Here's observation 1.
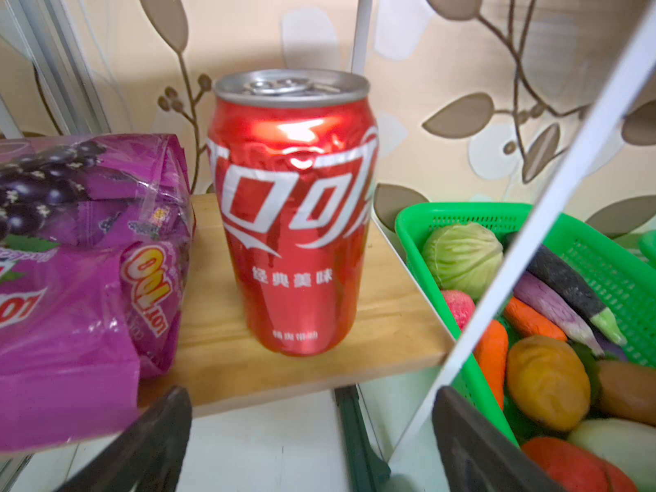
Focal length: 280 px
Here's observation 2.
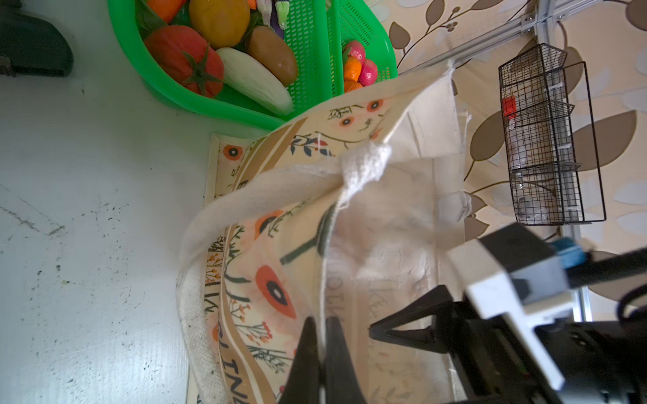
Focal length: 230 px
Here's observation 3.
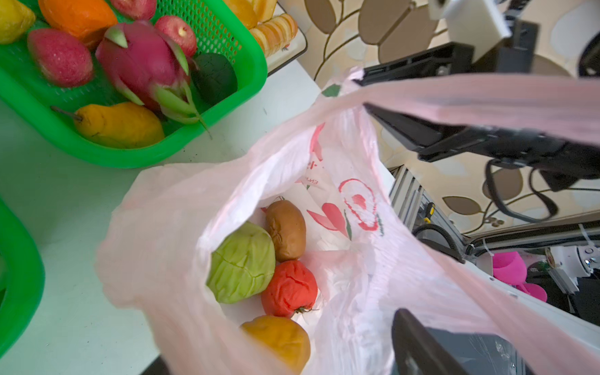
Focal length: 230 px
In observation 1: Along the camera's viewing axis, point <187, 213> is 17.2cm out.
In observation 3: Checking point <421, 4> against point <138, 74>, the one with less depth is point <138, 74>.
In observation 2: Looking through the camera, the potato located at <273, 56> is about 33.3cm away.
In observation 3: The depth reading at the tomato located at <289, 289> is 26.9cm.
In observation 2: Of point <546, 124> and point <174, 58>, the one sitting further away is point <546, 124>.
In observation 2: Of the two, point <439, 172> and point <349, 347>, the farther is point <349, 347>.
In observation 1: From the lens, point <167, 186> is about 16.8cm away.
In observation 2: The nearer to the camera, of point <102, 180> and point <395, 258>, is point <102, 180>.
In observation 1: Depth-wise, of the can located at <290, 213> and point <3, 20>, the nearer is the can located at <290, 213>.
